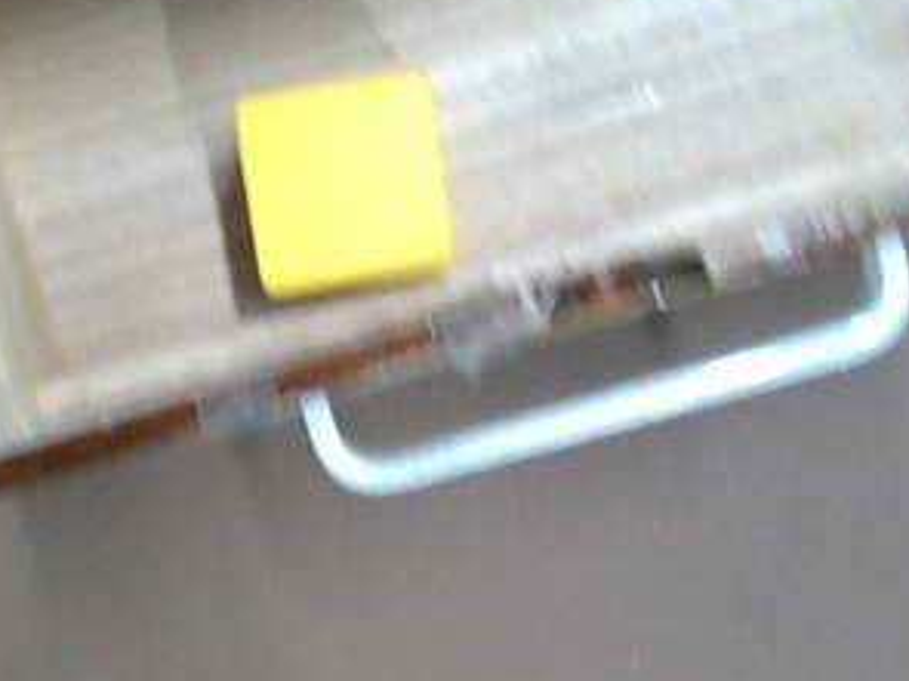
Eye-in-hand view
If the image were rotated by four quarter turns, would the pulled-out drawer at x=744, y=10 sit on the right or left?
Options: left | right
right
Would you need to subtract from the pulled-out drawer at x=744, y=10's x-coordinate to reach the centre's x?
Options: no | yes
yes
